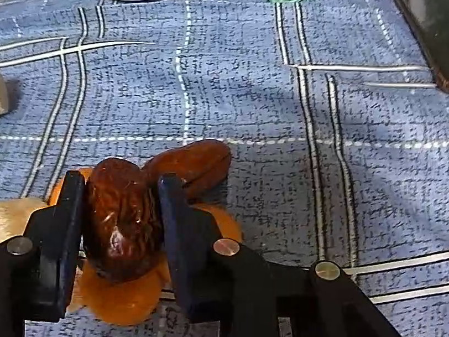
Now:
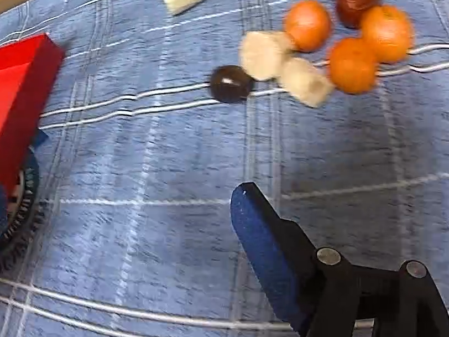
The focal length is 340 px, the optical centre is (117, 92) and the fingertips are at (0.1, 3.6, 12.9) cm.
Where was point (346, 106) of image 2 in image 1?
[102, 330]
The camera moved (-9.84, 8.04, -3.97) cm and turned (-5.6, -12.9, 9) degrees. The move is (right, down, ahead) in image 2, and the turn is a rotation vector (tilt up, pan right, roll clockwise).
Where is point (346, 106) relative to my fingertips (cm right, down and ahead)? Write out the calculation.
Match in image 1: (102, 330)
Lens distortion: too large to triangulate
Depth ~ 16.8 cm
Right of the camera ~ 13.6 cm
Down from the camera ~ 0.8 cm
From the fingertips = (right, down, depth) - fingertips = (13.6, 0.8, 16.8) - (0.1, 3.6, 12.9) = (13.5, -2.8, 3.9) cm
Between the fingers? no
